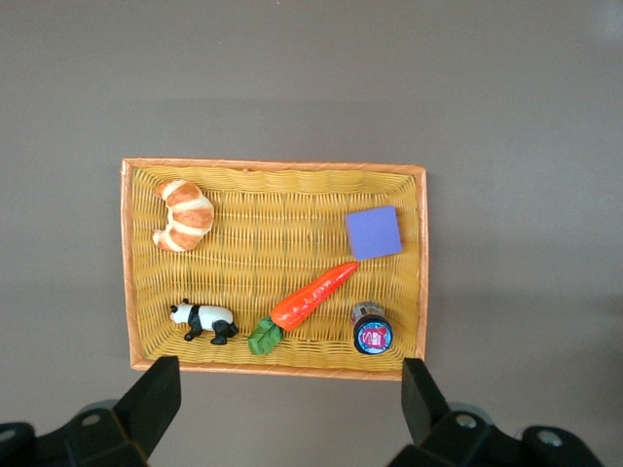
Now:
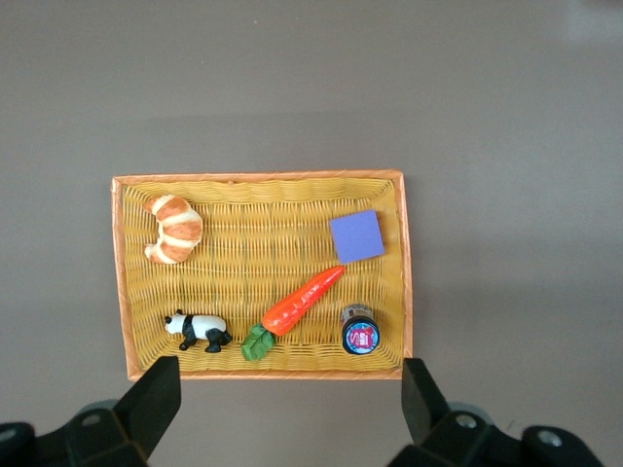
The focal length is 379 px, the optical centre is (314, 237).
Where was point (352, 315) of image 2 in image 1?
[365, 314]
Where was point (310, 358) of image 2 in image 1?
[318, 355]
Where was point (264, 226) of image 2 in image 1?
[277, 217]
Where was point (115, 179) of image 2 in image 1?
[125, 161]
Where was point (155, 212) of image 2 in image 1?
[165, 197]
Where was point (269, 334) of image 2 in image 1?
[277, 328]
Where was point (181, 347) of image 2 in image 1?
[186, 338]
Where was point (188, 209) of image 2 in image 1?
[199, 196]
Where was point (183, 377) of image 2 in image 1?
[187, 370]
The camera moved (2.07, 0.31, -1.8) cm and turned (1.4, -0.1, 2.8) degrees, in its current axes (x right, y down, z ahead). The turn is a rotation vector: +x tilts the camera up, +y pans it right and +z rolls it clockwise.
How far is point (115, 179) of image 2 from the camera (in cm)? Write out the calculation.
Same point in image 1: (125, 161)
Lens distortion: small
Corrected for the turn = (125, 161) rotated by (-1.4, 0.1, -2.8) degrees = (123, 180)
Disparity in x = 123 - 115 = 8 px, too small to triangulate
Depth ≈ 50.6 cm
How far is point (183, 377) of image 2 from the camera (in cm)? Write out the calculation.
Same point in image 1: (187, 370)
Lens distortion: small
Corrected for the turn = (187, 370) rotated by (-1.4, 0.1, -2.8) degrees = (194, 387)
Disparity in x = 194 - 183 = 11 px
Pixels from centre = 194 - 314 = -120 px
Depth = (focal length * move right - pixels from centre * move ahead) / disparity = (379 * 2.07 - (-120) * (-1.8)) / 11 = (784.53 - 216) / 11 = 568.53 / 11 = 51.7 cm
